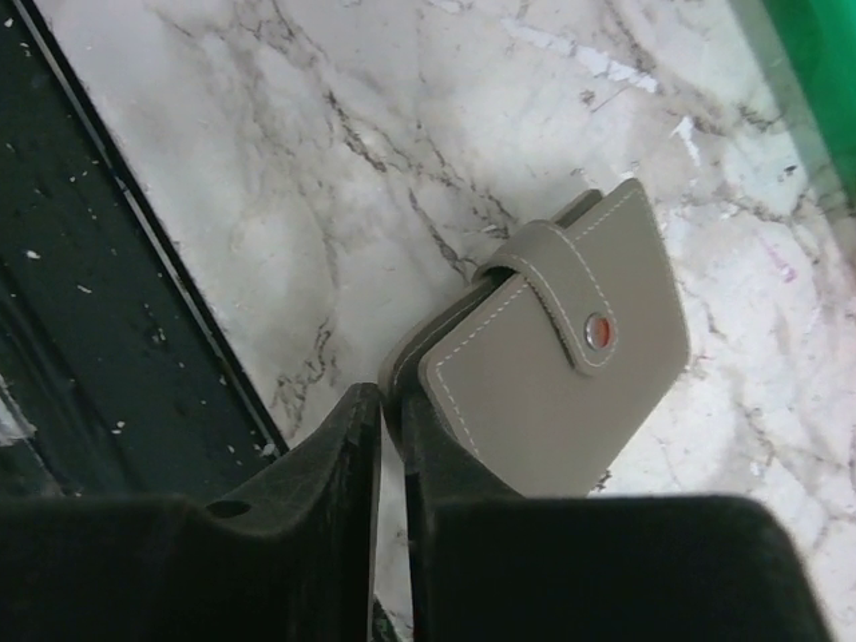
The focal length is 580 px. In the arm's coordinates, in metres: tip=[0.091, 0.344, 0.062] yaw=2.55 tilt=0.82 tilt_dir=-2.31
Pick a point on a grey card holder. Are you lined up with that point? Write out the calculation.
Grey card holder: pixel (547, 360)
Going straight down, the gripper lands at: (391, 397)
Error right in the picture ≈ 0.044 m
Error up in the picture ≈ 0.008 m
Picture right, in the arm's axes = (cos(yaw), sin(yaw)) = (cos(2.55), sin(2.55)) = (-0.830, 0.558)
Picture up, in the arm's axes = (-sin(yaw), cos(yaw)) = (-0.558, -0.830)
Move = error right × picture right + error up × picture up = 0.044 × (-0.830, 0.558) + 0.008 × (-0.558, -0.830) = (-0.041, 0.018) m
Target = tip + move = (0.091, 0.344) + (-0.041, 0.018) = (0.050, 0.362) m
Length of the move = √((-0.041)² + 0.018²) = 0.045 m
Lined up (within 0.02 m)? 0.045 ≥ 0.02, so no
